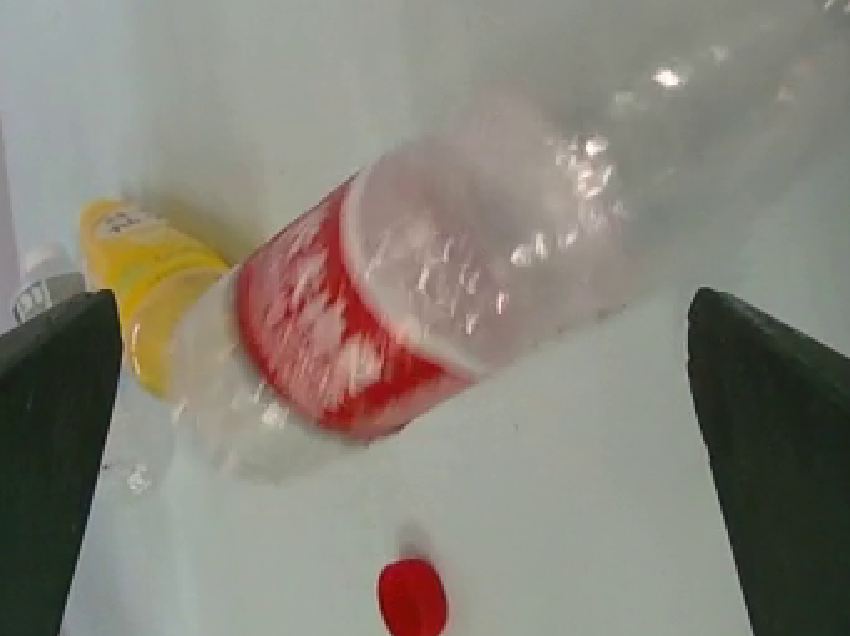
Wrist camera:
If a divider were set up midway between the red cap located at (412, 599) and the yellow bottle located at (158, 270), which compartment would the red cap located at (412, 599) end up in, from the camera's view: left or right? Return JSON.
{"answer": "right"}
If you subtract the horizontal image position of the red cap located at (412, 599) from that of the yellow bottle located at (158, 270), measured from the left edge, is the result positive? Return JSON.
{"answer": "no"}
